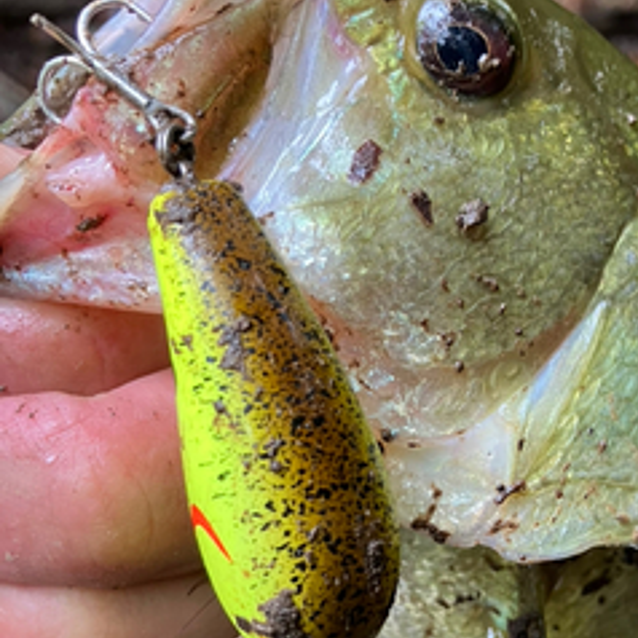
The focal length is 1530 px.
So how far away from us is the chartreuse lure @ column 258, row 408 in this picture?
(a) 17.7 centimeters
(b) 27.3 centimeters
a
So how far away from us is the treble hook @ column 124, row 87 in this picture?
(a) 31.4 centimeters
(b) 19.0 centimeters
b
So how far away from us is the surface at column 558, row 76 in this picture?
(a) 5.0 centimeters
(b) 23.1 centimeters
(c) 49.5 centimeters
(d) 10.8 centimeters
b
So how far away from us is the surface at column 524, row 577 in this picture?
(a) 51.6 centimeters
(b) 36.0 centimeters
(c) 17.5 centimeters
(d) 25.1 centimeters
d
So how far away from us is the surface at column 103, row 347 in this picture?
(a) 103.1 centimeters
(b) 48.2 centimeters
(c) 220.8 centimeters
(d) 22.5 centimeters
d
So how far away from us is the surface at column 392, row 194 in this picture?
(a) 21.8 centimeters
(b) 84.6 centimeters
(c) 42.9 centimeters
a
